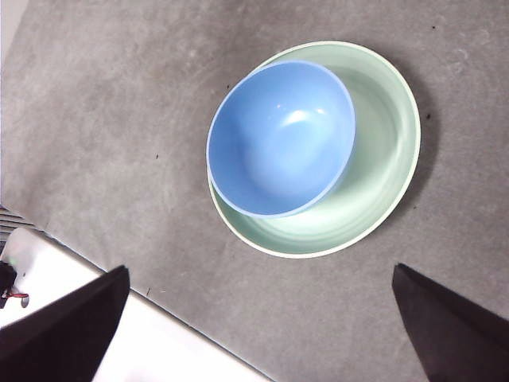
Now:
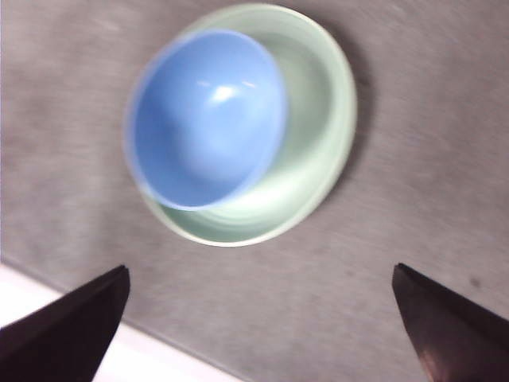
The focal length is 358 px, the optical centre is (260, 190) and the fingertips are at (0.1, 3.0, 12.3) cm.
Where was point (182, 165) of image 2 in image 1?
[251, 180]
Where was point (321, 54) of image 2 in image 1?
[389, 88]
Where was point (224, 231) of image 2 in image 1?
[285, 244]
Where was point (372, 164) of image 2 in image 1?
[434, 193]
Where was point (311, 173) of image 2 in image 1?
[373, 198]
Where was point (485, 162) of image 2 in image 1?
out of view
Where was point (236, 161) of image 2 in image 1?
[302, 180]
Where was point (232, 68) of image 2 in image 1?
[306, 95]
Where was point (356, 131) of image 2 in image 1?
[419, 161]
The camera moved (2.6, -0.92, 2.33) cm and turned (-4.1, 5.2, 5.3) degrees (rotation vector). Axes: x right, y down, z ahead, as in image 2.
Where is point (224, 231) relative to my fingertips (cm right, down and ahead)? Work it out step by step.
Same point in image 1: (285, 244)
Lens distortion: small
Corrected for the turn = (285, 244) rotated by (4.1, -5.2, -5.3) degrees = (256, 217)
Disparity in x = 256 - 224 = 32 px
Pixels from centre = 256 - 260 = -4 px
Depth = (focal length · move right - pixels from centre · move ahead) / disparity = (358 · 2.6 - (-4) · 2.33) / 32 = (930.8 - (-9.32)) / 32 = 940.12 / 32 = 29.4 cm
Right of the camera = (x - centre x) · depth / focal length = (224 - 260) · 29.4 / 358 = -3.0 cm
Down from the camera = (y - centre y) · depth / focal length = (231 - 190) · 29.4 / 358 = 3.4 cm
From the fingertips = (right, down, depth) - fingertips = (-3.0, 3.4, 29.4) - (0.1, 3.0, 12.3) = (-3.1, 0.4, 17.1) cm
Between the fingers? no
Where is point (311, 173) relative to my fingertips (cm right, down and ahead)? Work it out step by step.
Same point in image 1: (373, 198)
Lens distortion: small
Corrected for the turn = (373, 198) rotated by (4.1, -5.2, -5.3) degrees = (337, 164)
Disparity in x = 337 - 311 = 26 px
Pixels from centre = 337 - 260 = 77 px
Depth = (focal length · move right - pixels from centre · move ahead) / disparity = (358 · 2.6 - 77 · 2.33) / 26 = (930.8 - 179.41) / 26 = 751.39 / 26 = 28.9 cm
Right of the camera = (x - centre x) · depth / focal length = (311 - 260) · 28.9 / 358 = 4.1 cm
Down from the camera = (y - centre y) · depth / focal length = (173 - 190) · 28.9 / 358 = -1.4 cm
From the fingertips = (right, down, depth) - fingertips = (4.1, -1.4, 28.9) - (0.1, 3.0, 12.3) = (4.0, -4.4, 16.6) cm
Between the fingers? no
